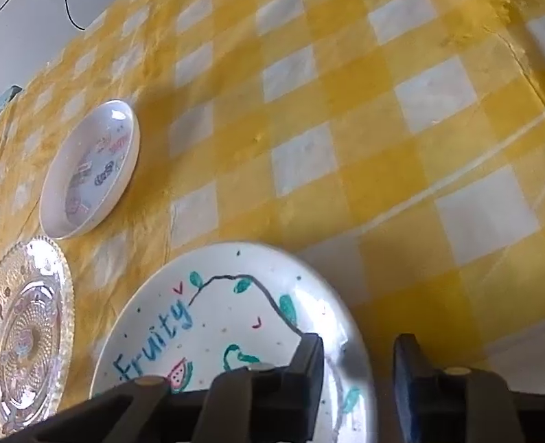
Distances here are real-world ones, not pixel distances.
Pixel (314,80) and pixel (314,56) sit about 1.7 cm from each other.
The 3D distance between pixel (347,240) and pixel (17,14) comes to 163.9 cm.
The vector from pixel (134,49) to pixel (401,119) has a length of 25.1 cm.
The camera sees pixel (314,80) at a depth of 24.3 cm.
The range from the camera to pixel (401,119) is 20.3 cm.
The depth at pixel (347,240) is 19.6 cm.
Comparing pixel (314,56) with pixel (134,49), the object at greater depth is pixel (134,49).
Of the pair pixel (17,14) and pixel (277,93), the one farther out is pixel (17,14).
